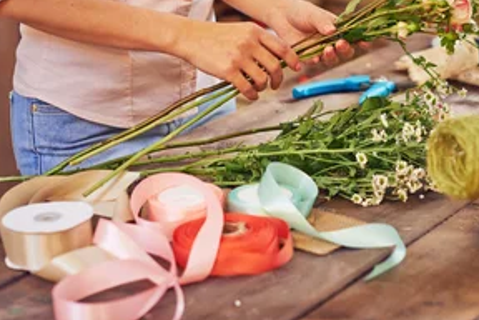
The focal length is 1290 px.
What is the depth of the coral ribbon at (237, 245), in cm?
129.0
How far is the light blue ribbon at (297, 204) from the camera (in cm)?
137.8
